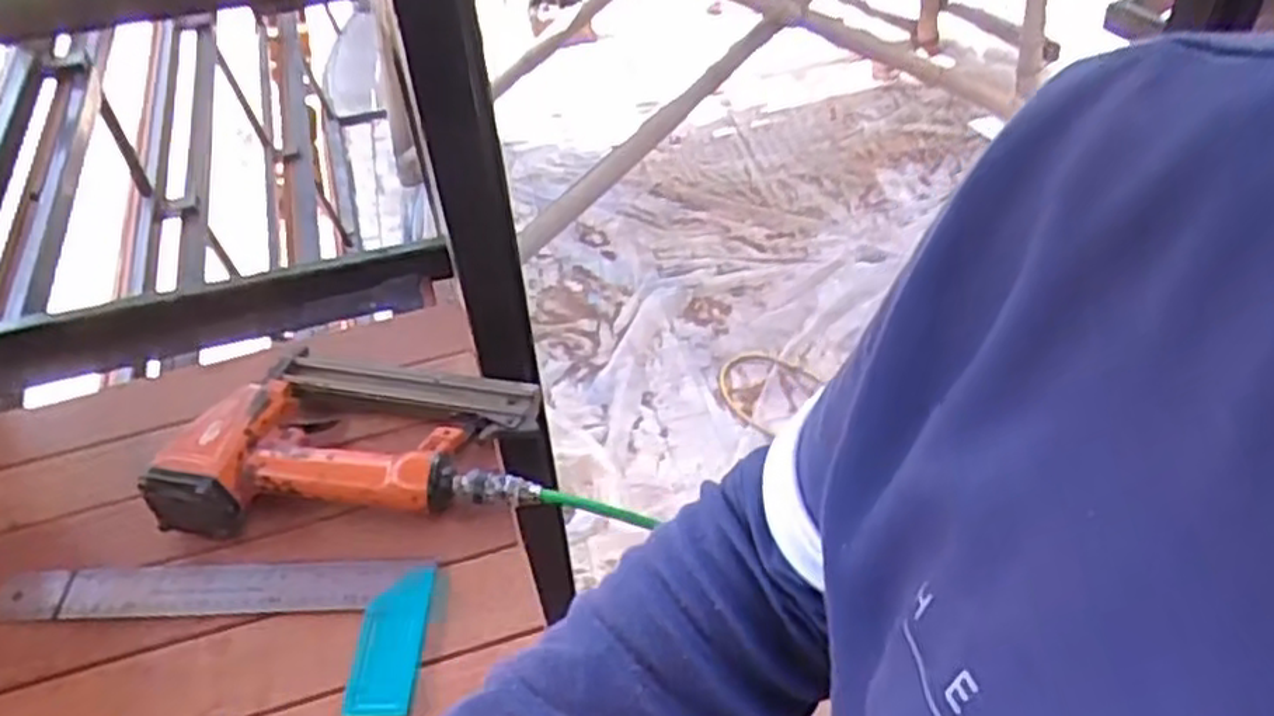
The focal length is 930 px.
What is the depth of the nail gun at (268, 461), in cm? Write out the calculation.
Opposite edges: (139, 479), (536, 431)
Actual size ≈ 29.4 cm
Size in pixels = √((536 − 139)² + (479 − 431)²) = 400 px
Depth = focal length × actual size / size in pixels = 930 × 29.4 / 400 = 68.4 cm
